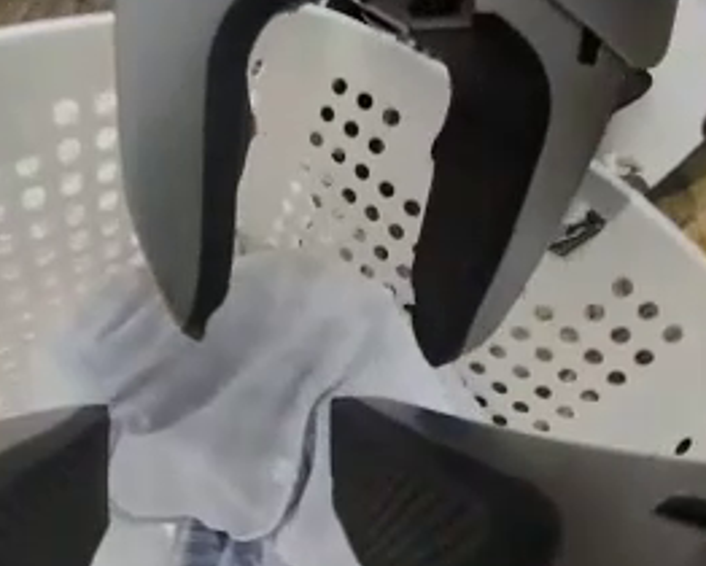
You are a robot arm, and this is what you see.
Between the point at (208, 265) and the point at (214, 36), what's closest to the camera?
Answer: the point at (214, 36)
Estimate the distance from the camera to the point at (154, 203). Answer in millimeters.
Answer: around 88 millimetres
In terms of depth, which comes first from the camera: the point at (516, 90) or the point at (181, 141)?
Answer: the point at (181, 141)
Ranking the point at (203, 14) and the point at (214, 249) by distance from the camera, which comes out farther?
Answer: the point at (214, 249)
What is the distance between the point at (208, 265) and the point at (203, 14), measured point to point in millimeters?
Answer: around 62 millimetres
